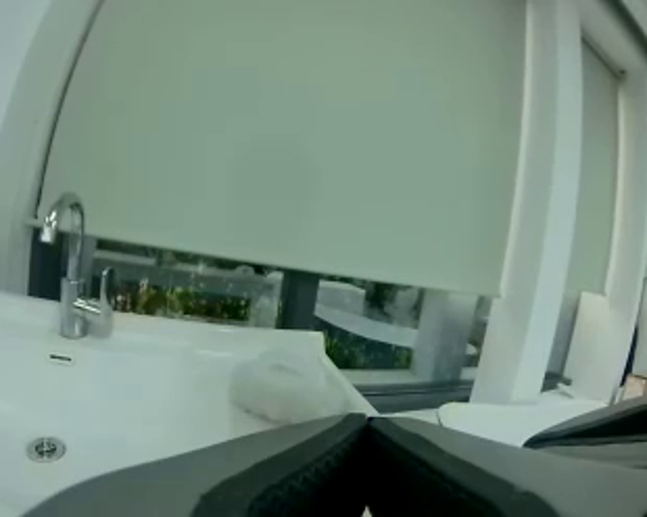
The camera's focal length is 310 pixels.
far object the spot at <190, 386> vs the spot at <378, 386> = the spot at <378, 386>
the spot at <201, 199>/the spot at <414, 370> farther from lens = the spot at <414, 370>
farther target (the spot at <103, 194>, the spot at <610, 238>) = the spot at <610, 238>
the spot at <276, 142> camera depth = 32.6 inches
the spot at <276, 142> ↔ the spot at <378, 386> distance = 43.1 inches
